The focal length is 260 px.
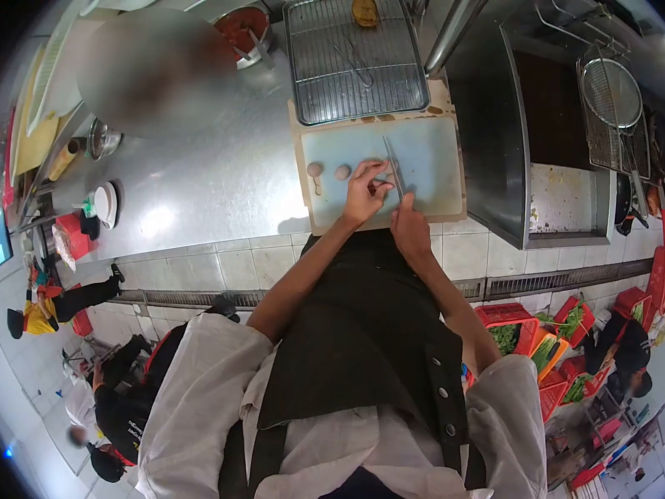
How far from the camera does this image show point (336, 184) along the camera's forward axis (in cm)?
57.6

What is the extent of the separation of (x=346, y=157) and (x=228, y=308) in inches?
57.72

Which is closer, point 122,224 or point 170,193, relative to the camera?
point 170,193

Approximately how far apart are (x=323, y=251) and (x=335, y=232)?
0.046 metres

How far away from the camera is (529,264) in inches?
52.05

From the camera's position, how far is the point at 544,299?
1381 millimetres

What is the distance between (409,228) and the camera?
1.606ft

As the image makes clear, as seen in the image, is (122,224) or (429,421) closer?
(429,421)

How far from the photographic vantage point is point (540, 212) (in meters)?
0.548

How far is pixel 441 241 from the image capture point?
1.424 meters

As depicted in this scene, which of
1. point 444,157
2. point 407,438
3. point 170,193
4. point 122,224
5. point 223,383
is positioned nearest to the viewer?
point 407,438

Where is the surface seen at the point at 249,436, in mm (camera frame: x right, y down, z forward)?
(-79, 166, 176)

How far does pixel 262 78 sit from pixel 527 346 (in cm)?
200.3

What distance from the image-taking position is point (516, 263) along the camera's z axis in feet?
4.363

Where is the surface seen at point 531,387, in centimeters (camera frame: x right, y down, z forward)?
(28.6, 20.1, 24.5)

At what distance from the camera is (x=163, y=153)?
647 millimetres

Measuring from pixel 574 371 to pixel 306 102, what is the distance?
8.566 ft

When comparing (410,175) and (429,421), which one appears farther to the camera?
(410,175)

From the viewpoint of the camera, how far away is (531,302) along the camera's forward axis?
138.7 centimetres

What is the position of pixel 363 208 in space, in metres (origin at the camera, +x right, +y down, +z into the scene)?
(0.062, -0.083, 0.508)

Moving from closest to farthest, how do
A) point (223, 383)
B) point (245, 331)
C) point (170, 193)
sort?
point (223, 383) < point (245, 331) < point (170, 193)

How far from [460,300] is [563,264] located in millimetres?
1573

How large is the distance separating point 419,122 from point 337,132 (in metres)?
0.189
